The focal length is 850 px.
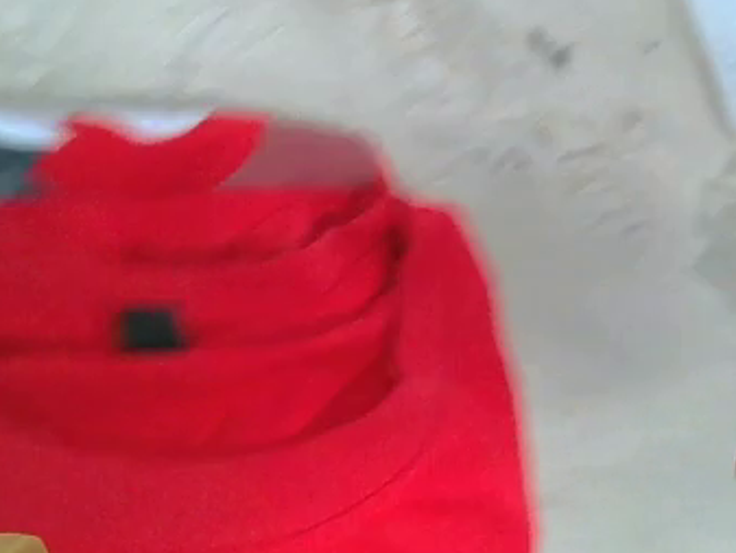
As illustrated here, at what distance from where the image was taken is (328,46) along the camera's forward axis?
304mm

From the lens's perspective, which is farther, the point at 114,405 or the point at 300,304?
the point at 300,304

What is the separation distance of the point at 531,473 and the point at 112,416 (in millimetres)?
174

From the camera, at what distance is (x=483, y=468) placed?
0.799 feet

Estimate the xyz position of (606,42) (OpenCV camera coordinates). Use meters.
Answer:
(0.124, -0.121, 0.435)

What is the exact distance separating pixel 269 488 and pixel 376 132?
0.506ft

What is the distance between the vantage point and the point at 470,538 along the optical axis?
0.236 m

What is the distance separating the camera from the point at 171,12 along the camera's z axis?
0.264 meters

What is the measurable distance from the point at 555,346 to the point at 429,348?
0.110m

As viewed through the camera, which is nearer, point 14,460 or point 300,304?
point 14,460

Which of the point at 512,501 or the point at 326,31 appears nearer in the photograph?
the point at 512,501

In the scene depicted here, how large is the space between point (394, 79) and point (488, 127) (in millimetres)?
50

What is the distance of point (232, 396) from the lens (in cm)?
20.0

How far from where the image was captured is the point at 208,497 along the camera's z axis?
0.595 feet

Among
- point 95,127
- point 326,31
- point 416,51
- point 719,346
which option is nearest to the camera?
point 95,127

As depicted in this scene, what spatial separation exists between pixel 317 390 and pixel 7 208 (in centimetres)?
8.4

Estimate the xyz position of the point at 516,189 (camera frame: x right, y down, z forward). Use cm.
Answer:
(6.2, -3.6, 35.0)

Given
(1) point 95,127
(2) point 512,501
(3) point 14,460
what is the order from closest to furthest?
1. (3) point 14,460
2. (1) point 95,127
3. (2) point 512,501

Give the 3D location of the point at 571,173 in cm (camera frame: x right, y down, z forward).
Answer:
(9.1, -4.6, 37.9)

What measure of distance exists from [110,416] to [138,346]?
0.018 metres

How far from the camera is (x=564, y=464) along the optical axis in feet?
1.048

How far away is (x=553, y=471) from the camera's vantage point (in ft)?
1.030

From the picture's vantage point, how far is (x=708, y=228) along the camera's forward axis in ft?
1.464
